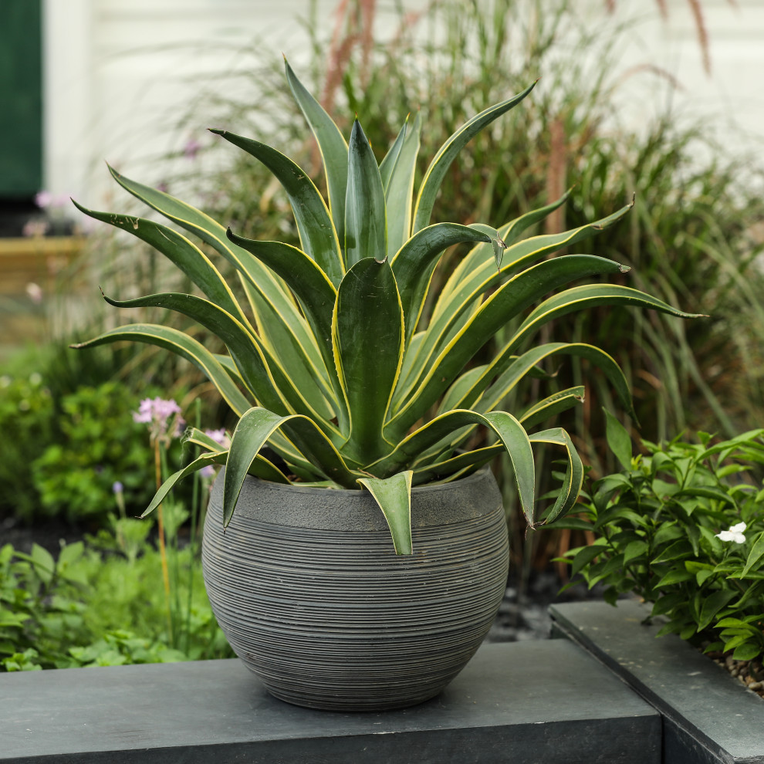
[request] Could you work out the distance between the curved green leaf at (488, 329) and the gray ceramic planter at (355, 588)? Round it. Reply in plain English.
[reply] The straight-line distance between the curved green leaf at (488, 329) and the gray ceramic planter at (355, 588) is 0.4 metres.
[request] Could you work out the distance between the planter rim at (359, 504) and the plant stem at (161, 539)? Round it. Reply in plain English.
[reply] The straight-line distance between the planter rim at (359, 504) and the plant stem at (161, 539) is 0.7 metres.
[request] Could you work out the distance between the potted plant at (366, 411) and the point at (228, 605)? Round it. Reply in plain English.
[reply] The straight-line distance between the potted plant at (366, 411) and the point at (228, 605) is 0.3 metres.
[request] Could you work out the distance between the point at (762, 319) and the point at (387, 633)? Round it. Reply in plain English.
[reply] The straight-line distance between the point at (762, 319) and the point at (387, 633) is 1.5 metres.
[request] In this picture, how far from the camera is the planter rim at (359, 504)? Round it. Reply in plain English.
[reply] From the viewpoint of this photo, the planter rim at (359, 504) is 1.8 metres away.
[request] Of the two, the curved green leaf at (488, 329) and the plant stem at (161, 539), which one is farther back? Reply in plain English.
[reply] Of the curved green leaf at (488, 329) and the plant stem at (161, 539), the one sitting further away is the plant stem.
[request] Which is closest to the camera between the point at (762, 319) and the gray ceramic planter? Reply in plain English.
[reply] In the depth comparison of the point at (762, 319) and the gray ceramic planter, the closer one is the gray ceramic planter.
